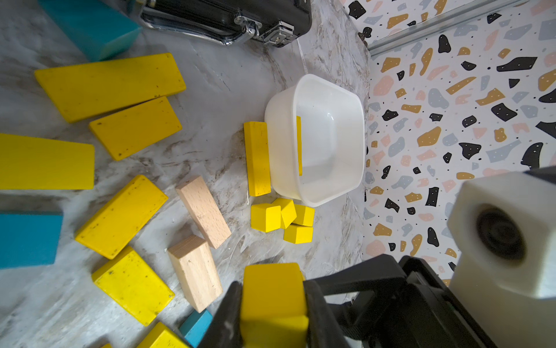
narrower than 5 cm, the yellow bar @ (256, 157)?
Yes.
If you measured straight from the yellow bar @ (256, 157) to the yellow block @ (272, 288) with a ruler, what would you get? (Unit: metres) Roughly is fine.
0.18 m or so.
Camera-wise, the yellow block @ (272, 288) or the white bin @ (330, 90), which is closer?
That's the yellow block.
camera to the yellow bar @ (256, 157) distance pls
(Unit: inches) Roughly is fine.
Estimated at 10 in.
